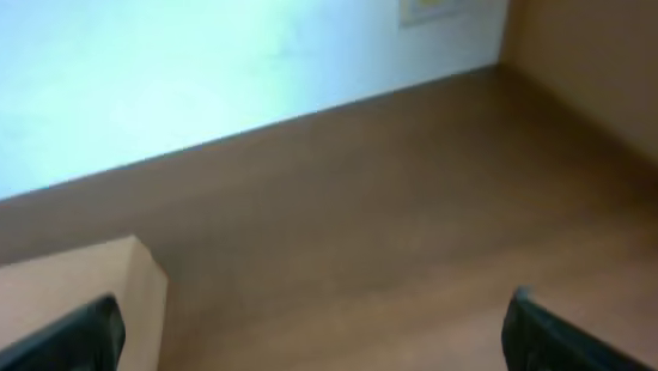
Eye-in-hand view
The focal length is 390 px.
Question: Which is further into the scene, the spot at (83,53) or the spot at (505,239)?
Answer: spot at (83,53)

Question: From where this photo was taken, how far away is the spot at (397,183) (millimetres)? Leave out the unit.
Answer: 600

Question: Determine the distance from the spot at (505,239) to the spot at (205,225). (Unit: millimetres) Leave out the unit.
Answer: 424

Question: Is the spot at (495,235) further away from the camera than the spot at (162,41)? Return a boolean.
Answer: false

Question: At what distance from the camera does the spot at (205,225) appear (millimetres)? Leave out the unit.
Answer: 592

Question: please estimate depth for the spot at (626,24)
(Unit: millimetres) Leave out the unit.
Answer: 561

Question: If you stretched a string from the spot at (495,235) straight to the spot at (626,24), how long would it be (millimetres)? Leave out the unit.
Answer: 366

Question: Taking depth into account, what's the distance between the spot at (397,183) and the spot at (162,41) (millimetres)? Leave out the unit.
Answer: 441

